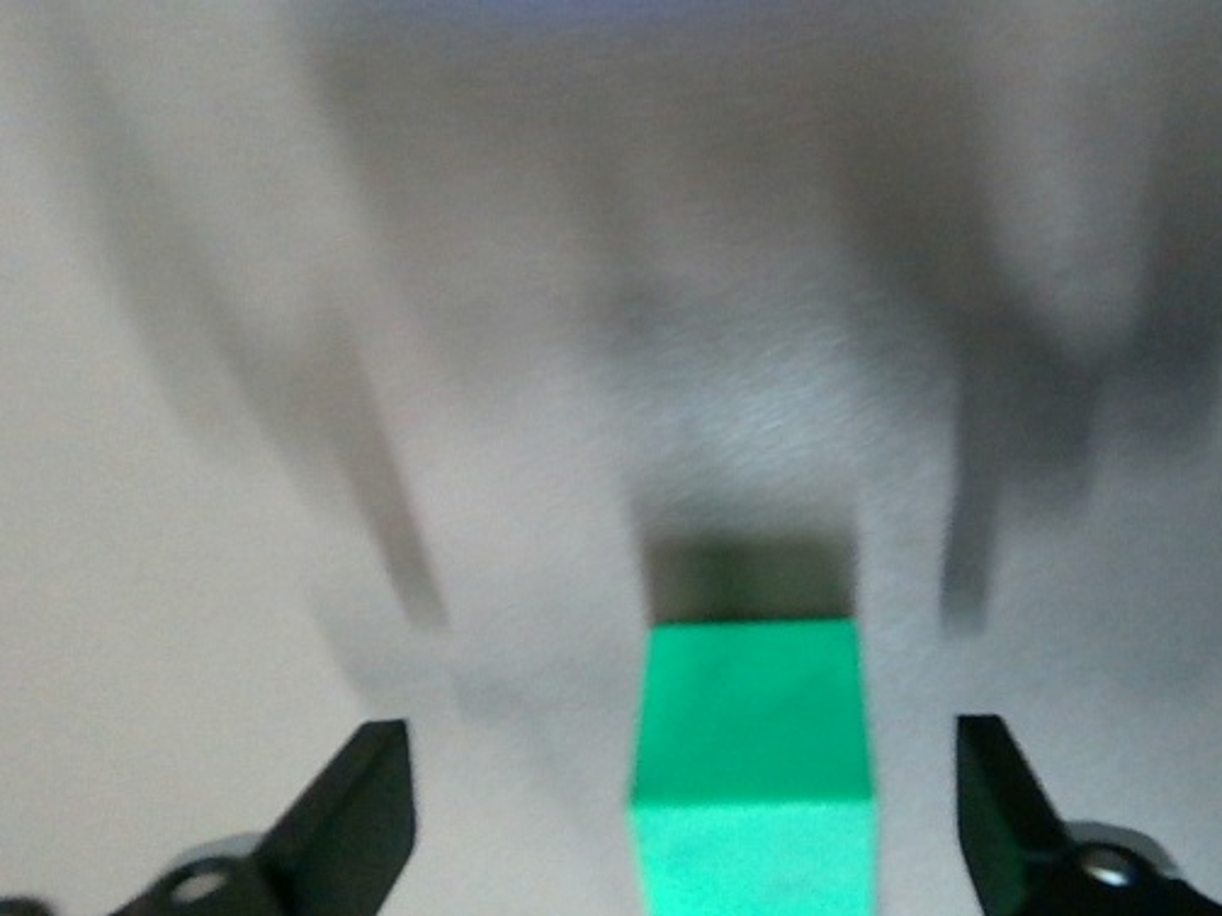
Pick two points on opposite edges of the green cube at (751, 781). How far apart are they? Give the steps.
Physical size: about 3.3 cm
Opposite edges: (631, 784), (869, 779)
Apparent size = sqrt((869 - 631)^2 + (784 - 779)^2) = 238 px
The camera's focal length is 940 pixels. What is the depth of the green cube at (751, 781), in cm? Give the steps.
Depth = focal length * physical size / apparent size = 940 * 3.3 / 238 = 13.0 cm
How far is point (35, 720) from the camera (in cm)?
18.1
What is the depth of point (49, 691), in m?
0.177
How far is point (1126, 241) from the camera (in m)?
0.127
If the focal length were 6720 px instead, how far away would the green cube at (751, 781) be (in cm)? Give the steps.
Depth = focal length * physical size / apparent size = 6720 * 3.3 / 238 = 93.2 cm
